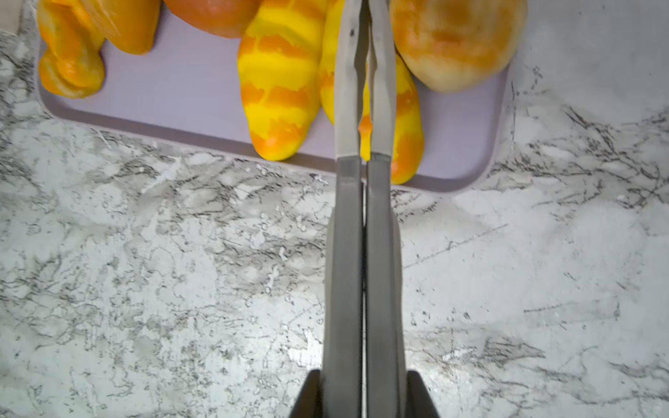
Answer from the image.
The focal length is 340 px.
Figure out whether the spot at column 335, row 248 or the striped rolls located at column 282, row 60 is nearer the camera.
spot at column 335, row 248
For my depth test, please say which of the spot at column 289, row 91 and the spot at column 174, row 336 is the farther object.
spot at column 174, row 336
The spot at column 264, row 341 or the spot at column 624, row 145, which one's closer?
spot at column 624, row 145
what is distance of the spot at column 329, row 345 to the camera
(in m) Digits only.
0.083
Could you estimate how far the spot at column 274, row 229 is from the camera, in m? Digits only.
0.277
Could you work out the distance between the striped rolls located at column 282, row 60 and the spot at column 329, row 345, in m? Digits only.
0.184
